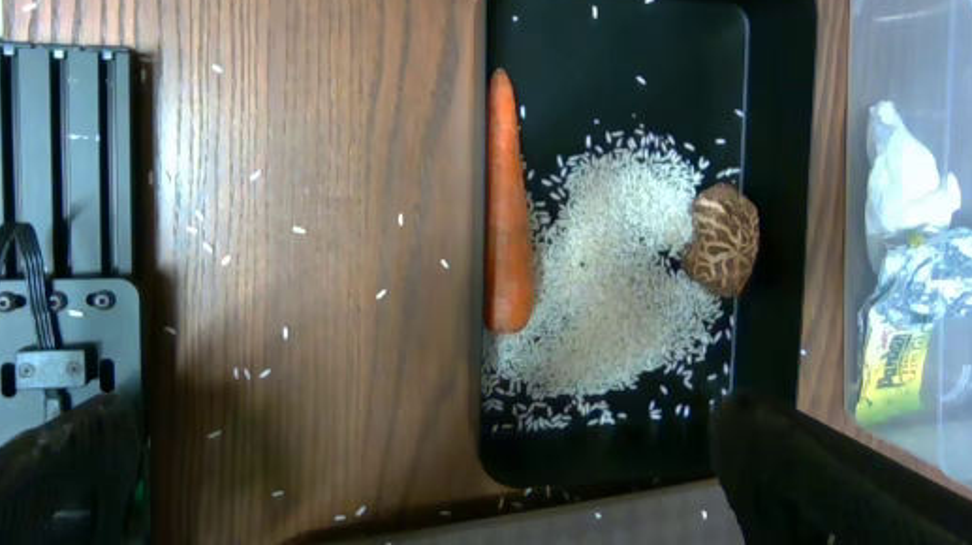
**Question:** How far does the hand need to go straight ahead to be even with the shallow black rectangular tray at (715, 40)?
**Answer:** 28.7 cm.

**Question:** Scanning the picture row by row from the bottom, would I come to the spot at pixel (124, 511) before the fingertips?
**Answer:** Yes.

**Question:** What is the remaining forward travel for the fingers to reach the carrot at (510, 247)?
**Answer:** Still 19.8 cm.

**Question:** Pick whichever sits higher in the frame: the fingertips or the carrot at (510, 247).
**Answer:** The carrot at (510, 247) is higher in the frame.

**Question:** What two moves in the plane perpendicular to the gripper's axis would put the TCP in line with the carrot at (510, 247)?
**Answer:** It's 4.3 cm right and 8.1 cm down.

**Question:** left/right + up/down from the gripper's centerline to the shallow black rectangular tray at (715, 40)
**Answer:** I'd say 16.7 cm right and 0.5 cm up.

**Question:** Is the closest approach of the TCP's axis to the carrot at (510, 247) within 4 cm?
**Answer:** no

